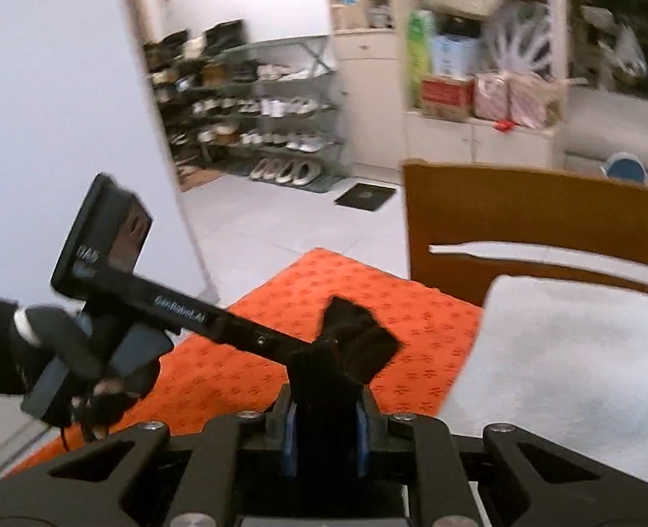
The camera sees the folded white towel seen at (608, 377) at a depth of 0.2m.
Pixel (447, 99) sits 2.0m from the camera.
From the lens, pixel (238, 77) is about 2.6m away.
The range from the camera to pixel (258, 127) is 2.8m.
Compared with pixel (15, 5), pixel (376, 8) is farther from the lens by 1.1m.
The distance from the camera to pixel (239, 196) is 2.8m.
